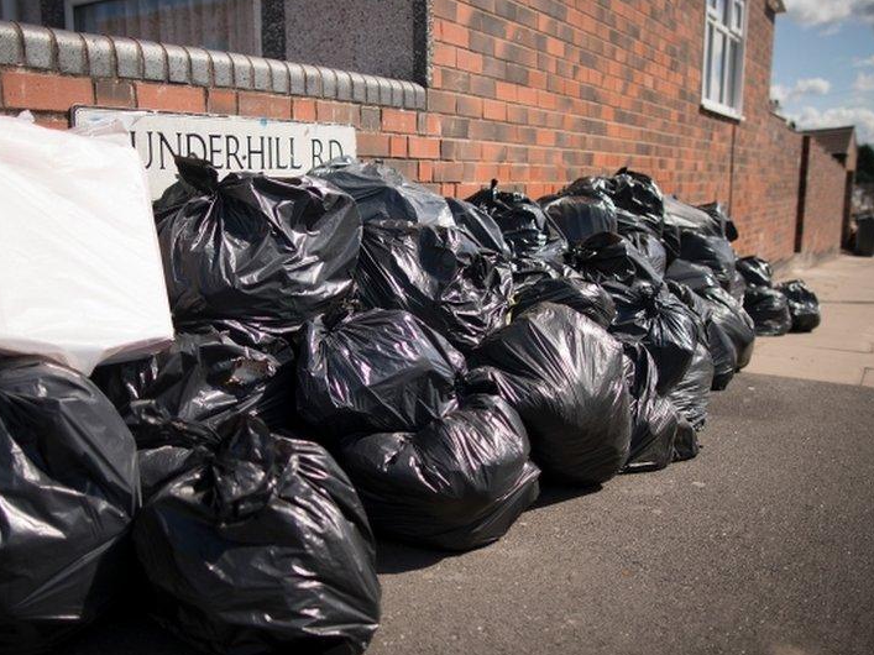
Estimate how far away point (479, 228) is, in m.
3.713
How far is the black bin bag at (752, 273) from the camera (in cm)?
678.1
